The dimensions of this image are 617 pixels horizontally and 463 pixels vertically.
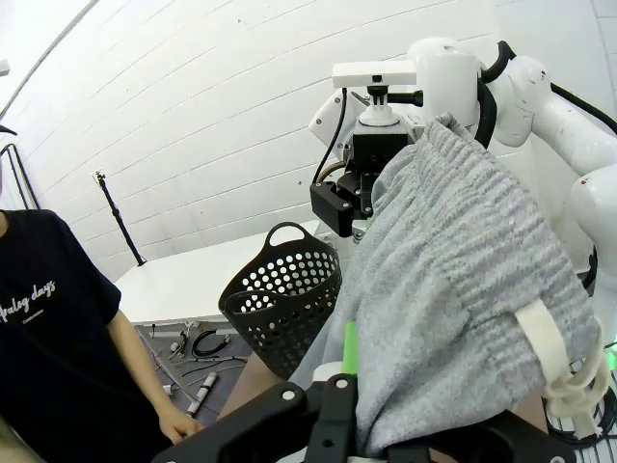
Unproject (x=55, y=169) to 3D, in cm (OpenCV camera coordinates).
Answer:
(-189.3, -49.9, 210.7)

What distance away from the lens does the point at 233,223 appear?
195.5cm

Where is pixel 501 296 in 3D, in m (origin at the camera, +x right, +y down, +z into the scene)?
(0.048, 0.015, 0.077)

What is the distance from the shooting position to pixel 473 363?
0.076 m

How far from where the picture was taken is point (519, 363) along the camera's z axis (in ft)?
0.228

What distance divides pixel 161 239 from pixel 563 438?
7.387 feet

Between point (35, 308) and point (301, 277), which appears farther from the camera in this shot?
point (301, 277)

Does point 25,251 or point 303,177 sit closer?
point 25,251

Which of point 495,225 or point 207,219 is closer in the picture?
point 495,225

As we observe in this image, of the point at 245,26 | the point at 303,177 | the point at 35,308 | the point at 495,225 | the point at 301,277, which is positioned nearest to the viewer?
the point at 495,225

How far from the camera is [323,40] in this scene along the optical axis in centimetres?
138.7

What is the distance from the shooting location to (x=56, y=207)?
230.1 cm

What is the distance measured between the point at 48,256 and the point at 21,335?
157 mm

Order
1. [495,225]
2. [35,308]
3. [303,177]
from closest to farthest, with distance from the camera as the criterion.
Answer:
[495,225] < [35,308] < [303,177]

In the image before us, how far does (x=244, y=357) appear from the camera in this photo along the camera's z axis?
207.9 cm

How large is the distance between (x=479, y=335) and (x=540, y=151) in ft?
5.585

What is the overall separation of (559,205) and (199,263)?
1767mm

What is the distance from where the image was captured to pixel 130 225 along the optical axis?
216.1cm

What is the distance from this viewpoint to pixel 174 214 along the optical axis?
2021 millimetres

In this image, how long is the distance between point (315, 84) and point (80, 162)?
1690mm

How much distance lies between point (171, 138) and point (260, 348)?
1547mm

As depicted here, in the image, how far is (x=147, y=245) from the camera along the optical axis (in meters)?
2.202

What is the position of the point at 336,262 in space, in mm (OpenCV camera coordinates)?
(52, 48, 623)
